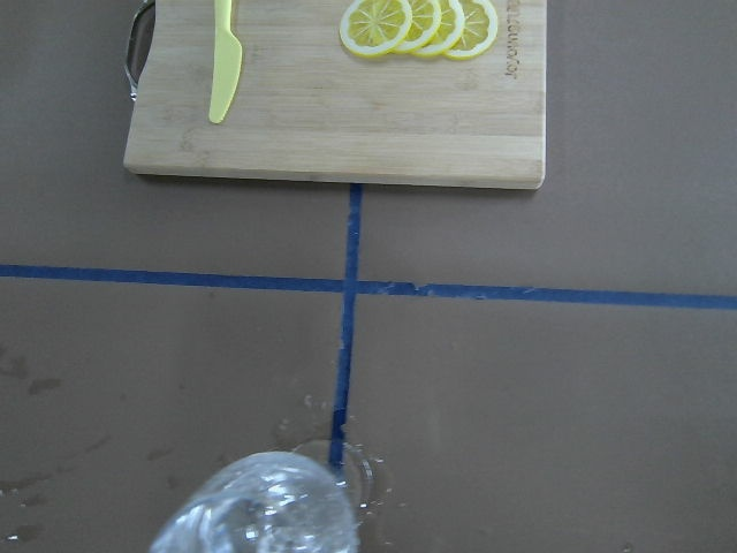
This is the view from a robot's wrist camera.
Prompt: Pixel (68, 272) — depth? (in centimetres)
Response: It's roughly 42.8 centimetres from the lens.

Prompt: How far is pixel (585, 388) away from pixel (586, 451)? (in centimetres)
Response: It comes to 4.3 centimetres.

Prompt: Estimate depth: pixel (283, 209). (in centimetres)
Response: Depth: 42.5 centimetres.

Prompt: What distance separates pixel (253, 422) from the camera? (in centimetres)
Response: The depth is 39.2 centimetres.

Prompt: How far away from the viewer does pixel (395, 161) sit? (in centimetres)
Response: Somewhere near 40.8 centimetres.

Prompt: Say how far pixel (253, 422) is from pixel (68, 272). (in centimetres)
Response: Straight line: 19.5 centimetres.

Prompt: what is distance between pixel (395, 161) and pixel (431, 393)
(in centimetres)
Response: Best guess: 17.6 centimetres.

